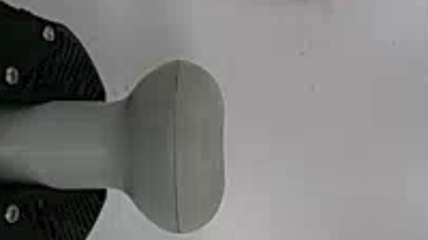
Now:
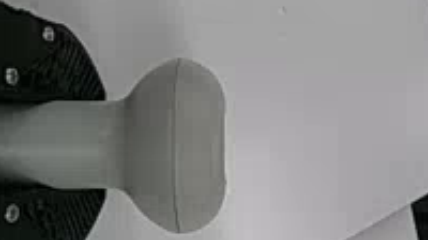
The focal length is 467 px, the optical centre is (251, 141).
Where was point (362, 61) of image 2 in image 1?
[372, 141]
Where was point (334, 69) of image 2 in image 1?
[347, 146]
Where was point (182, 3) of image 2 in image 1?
[229, 74]
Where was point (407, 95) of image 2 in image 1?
[409, 177]
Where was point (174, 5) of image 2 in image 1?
[221, 75]
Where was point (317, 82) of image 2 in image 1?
[331, 155]
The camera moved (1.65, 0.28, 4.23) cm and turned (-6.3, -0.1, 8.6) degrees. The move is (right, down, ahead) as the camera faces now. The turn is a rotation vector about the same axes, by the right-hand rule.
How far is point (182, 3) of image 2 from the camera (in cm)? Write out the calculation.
Match in image 1: (229, 74)
Lens distortion: small
Without the rotation = (229, 74) rotated by (6.3, 0.1, -8.6) degrees = (215, 25)
Disparity in x = 215 − 182 = 33 px
Pixels from centre = 215 − 251 = -36 px
Depth = (focal length × move right − pixels from centre × move ahead) ÷ disparity = (467 × 1.65 − (-36) × 4.23) ÷ 33 = (770.55 − (-152.28)) ÷ 33 = 922.83 ÷ 33 = 28.0 cm
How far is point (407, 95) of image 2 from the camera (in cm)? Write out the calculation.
Match in image 1: (409, 177)
Lens distortion: small
Without the rotation = (409, 177) rotated by (6.3, 0.1, -8.6) degrees = (410, 102)
Disparity in y = 102 − 95 = 7 px, too small to triangulate
Estimated depth ≈ 43.0 cm
